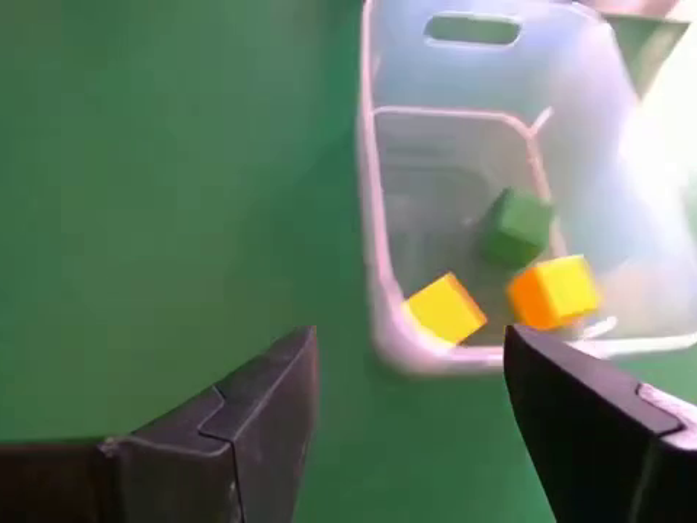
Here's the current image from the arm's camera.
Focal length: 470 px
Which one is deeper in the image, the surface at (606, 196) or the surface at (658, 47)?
My answer is the surface at (658, 47).

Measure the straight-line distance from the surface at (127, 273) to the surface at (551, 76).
Best guess: 26.7 centimeters.

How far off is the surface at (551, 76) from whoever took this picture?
It's 28.3 centimeters away.

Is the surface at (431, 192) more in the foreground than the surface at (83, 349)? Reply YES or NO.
NO

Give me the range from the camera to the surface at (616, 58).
Looks like 23.9 centimeters.

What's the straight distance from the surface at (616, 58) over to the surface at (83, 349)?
Around 30.3 centimeters.

